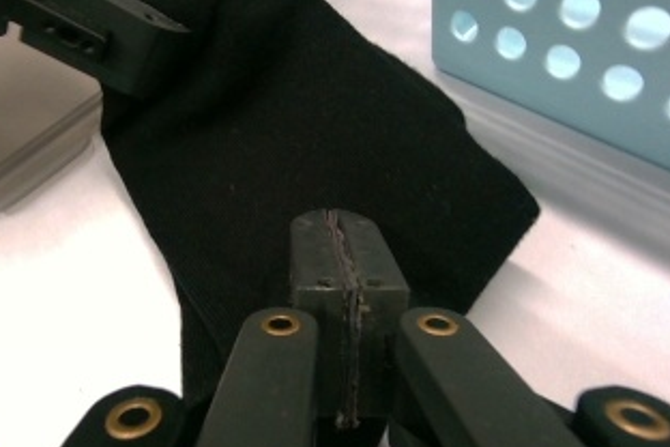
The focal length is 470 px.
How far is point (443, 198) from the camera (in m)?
0.108
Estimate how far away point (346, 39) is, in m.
0.137
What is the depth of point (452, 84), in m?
0.155
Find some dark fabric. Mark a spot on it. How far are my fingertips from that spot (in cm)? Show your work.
Where the fingertips would meet: pixel (325, 246), depth ≈ 11.2 cm
Dark fabric: pixel (290, 125), depth ≈ 13.6 cm
Forward = object depth - fingertip depth = 13.6 - 11.2 = 2.4 cm
Right of the fingertips ≈ -0.8 cm
Down from the fingertips ≈ -3.4 cm
Distance = √(forward² + right² + down²) = √(2.4² + (-0.8)² + (-3.4)²) = 4.2 cm
